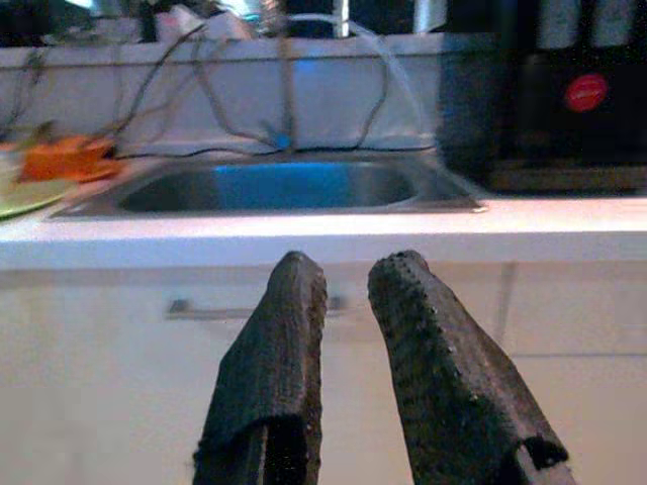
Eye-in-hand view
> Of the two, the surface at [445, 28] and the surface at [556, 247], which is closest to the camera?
The surface at [556, 247].
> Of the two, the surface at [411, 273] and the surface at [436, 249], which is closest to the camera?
The surface at [411, 273].
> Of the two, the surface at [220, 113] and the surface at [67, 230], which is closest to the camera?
The surface at [67, 230].
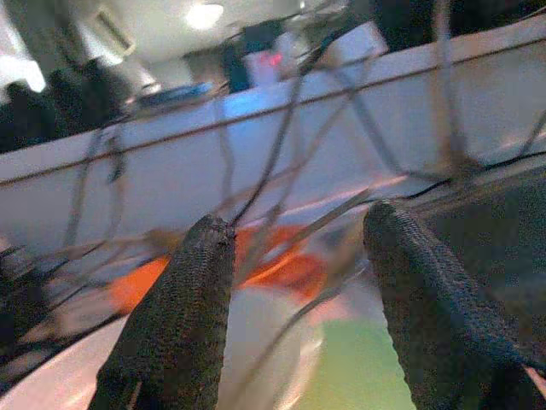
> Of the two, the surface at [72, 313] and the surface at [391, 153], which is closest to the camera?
The surface at [72, 313].
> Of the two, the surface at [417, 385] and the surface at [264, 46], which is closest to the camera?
The surface at [417, 385].
